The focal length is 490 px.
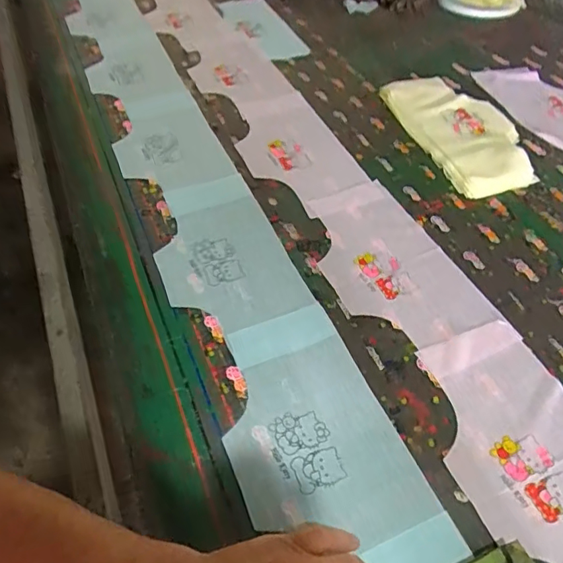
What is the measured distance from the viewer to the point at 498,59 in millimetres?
1082

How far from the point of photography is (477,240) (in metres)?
0.697

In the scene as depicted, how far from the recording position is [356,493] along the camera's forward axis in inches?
18.71

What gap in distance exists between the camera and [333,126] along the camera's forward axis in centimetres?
90.2

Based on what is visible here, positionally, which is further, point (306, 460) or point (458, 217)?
point (458, 217)

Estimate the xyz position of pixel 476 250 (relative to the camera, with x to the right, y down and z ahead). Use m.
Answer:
(0.272, -0.043, 0.687)

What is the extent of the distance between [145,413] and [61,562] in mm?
211

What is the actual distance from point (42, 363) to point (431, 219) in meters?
1.663

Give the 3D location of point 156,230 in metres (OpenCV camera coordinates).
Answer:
(-0.178, -0.072, 0.707)

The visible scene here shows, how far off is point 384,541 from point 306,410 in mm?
144

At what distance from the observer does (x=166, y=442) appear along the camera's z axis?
0.503m

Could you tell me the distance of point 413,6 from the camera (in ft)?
4.064

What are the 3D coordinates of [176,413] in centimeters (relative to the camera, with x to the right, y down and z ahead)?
(-10.9, 13.8, 51.6)

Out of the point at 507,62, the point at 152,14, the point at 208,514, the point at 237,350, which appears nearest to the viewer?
the point at 208,514

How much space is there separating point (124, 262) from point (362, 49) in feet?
2.895

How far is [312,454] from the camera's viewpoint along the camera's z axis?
49.8 centimetres

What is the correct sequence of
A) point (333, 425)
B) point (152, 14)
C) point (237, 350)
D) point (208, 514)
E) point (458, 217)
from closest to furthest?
1. point (208, 514)
2. point (333, 425)
3. point (237, 350)
4. point (458, 217)
5. point (152, 14)

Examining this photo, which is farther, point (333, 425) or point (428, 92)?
point (428, 92)

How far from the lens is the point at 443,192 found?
2.512 ft

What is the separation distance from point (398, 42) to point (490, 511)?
3.560 ft

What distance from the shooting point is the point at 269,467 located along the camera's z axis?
0.487 m

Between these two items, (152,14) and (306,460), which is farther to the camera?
(152,14)

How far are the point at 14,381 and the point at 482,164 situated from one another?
1821 mm
